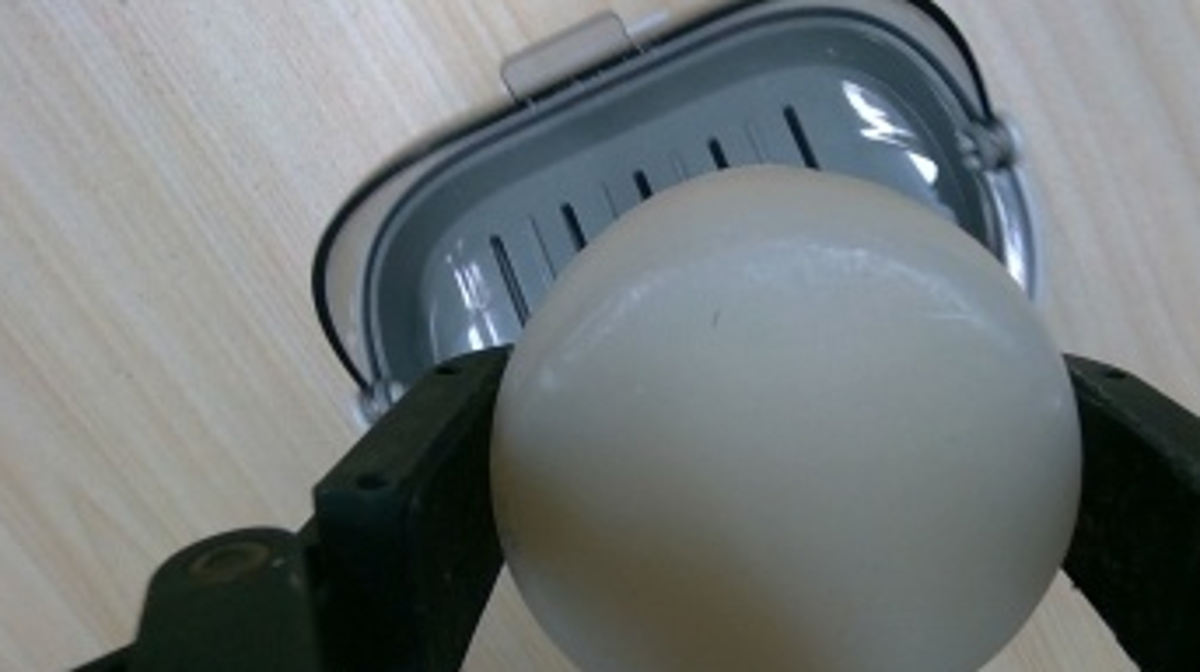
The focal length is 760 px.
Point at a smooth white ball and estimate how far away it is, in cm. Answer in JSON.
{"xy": [785, 456], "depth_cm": 7.6}
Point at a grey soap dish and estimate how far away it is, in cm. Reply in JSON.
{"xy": [816, 78], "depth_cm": 17.3}
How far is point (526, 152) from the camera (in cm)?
17.4
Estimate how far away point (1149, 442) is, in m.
0.07
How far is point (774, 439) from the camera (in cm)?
7.5
